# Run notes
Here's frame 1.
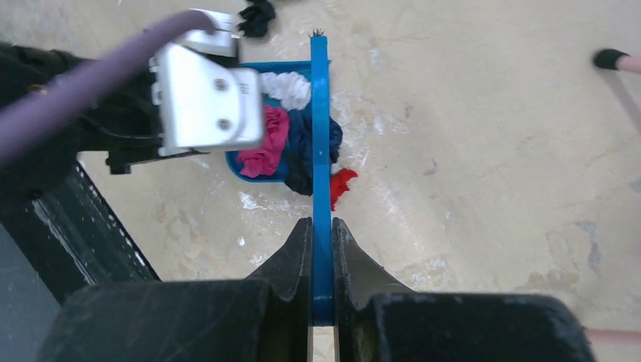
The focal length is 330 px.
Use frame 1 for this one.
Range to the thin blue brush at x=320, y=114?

4.9in

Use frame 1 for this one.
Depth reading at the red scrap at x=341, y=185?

14.1in

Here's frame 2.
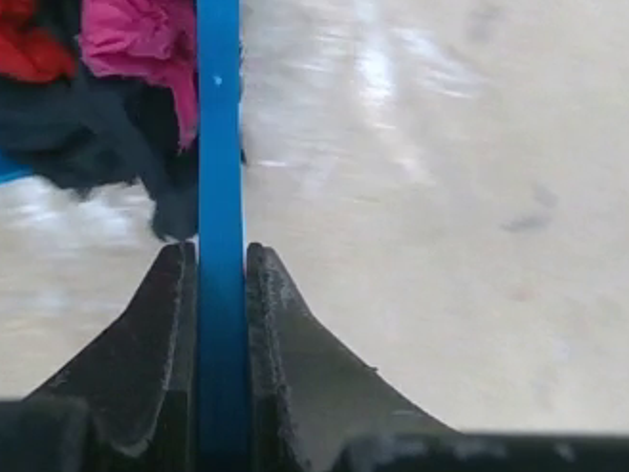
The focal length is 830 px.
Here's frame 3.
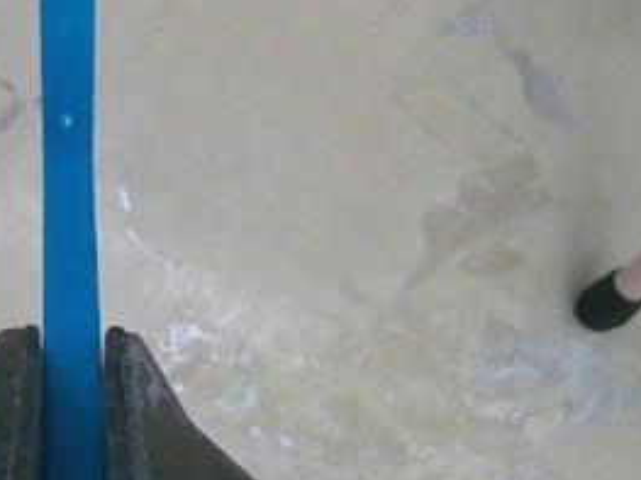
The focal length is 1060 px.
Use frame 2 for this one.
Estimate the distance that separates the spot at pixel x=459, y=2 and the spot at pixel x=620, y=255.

4.3in

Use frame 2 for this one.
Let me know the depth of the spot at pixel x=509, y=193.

11.4in

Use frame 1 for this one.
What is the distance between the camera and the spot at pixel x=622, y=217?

14.5in

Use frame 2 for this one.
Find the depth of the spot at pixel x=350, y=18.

10.1in

